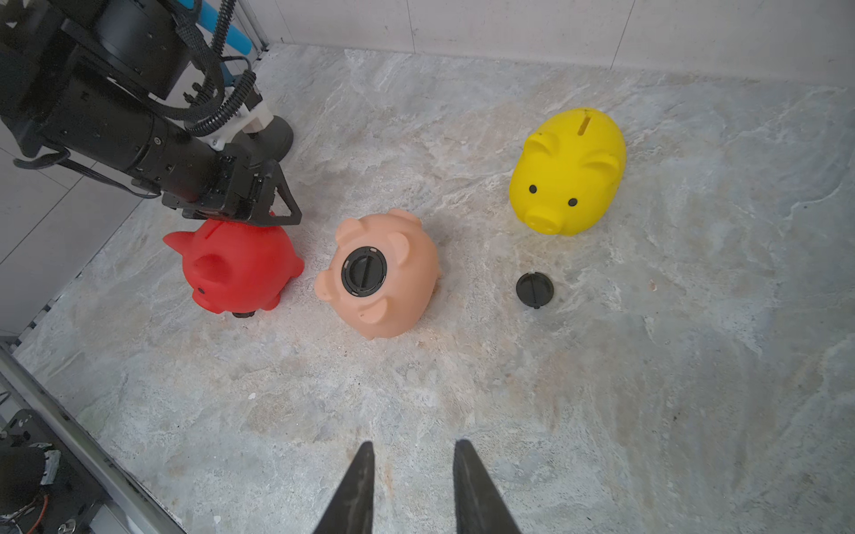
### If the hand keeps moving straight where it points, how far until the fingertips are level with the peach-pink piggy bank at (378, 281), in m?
~0.174 m

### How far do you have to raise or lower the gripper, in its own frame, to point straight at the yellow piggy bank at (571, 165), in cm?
Up 5.6 cm

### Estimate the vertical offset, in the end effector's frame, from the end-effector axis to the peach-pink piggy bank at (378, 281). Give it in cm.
Down 2.9 cm

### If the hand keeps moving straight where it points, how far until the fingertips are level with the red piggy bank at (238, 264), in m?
~0.223 m

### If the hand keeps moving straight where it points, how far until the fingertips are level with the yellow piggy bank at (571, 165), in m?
~0.218 m

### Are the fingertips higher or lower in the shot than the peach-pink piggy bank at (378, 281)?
Lower

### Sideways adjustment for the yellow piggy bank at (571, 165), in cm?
Right 13.7 cm

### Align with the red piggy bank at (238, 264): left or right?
Left

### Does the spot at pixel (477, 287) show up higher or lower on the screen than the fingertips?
Higher

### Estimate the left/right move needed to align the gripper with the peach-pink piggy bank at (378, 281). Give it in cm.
Left 3.3 cm

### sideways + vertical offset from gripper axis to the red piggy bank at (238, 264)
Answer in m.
Left 0.184 m; down 0.035 m

